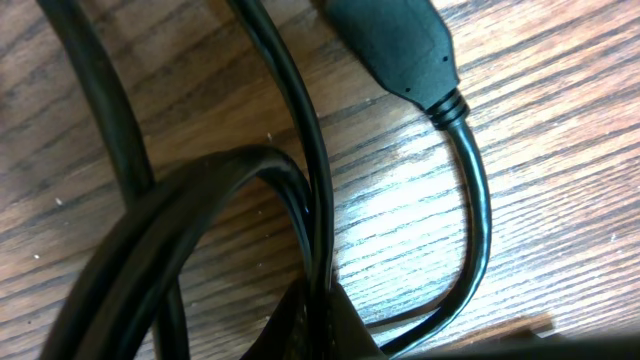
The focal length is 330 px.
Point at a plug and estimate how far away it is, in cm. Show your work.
Location: (394, 31)
Opposite edges: (375, 77), (443, 21)
Size in pixels = √((443 − 375)² + (77 − 21)²) = 88 px
Real size ≈ 1.7 cm
Distance = focal length × real size ÷ size in pixels = 330 × 1.7 ÷ 88 = 6.4 cm
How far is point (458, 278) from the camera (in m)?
0.098
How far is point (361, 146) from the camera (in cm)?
7.8
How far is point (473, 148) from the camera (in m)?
0.079
